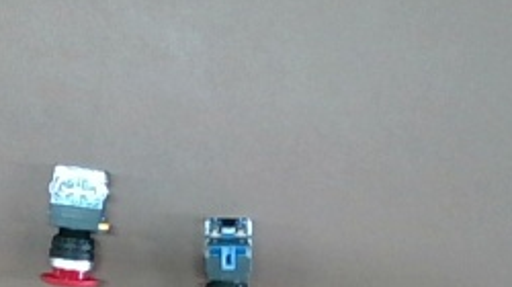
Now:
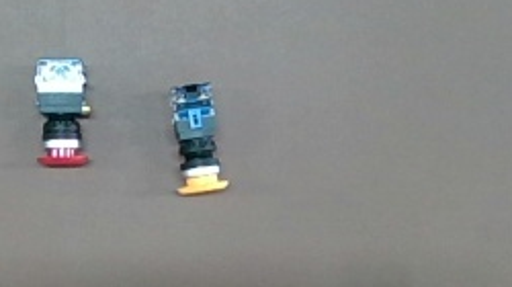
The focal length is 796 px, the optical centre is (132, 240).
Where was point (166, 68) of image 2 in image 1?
[204, 190]
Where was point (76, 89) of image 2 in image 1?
[95, 204]
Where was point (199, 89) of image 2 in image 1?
[237, 224]
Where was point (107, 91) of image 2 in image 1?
[132, 206]
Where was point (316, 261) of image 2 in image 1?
out of view
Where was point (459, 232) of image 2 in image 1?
out of view
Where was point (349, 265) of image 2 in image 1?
out of view
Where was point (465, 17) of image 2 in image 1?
out of view
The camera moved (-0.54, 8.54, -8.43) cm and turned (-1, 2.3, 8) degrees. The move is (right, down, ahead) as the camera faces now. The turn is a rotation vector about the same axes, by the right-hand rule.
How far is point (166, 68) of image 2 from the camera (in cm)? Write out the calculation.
Same point in image 1: (204, 190)
Lens distortion: small
Corrected for the turn = (204, 190) rotated by (1, -2.3, -8) degrees = (163, 169)
Disparity in y = 169 − 68 = 101 px
Pixels from centre = 169 − 240 = -71 px
Depth = (focal length × move down − pixels from centre × move ahead) ÷ disparity = (796 × 8.54 − (-71) × (-8.43)) ÷ 101 = (6797.84 − 598.53) ÷ 101 = 6199.31 ÷ 101 = 61.4 cm
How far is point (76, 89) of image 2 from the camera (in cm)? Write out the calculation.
Same point in image 1: (95, 204)
Lens distortion: small
Corrected for the turn = (95, 204) rotated by (1, -2.3, -8) degrees = (57, 198)
Disparity in y = 198 − 89 = 109 px
Pixels from centre = 198 − 240 = -42 px
Depth = (focal length × move down − pixels from centre × move ahead) ÷ disparity = (796 × 8.54 − (-42) × (-8.43)) ÷ 109 = (6797.84 − 354.06) ÷ 109 = 6443.78 ÷ 109 = 59.1 cm
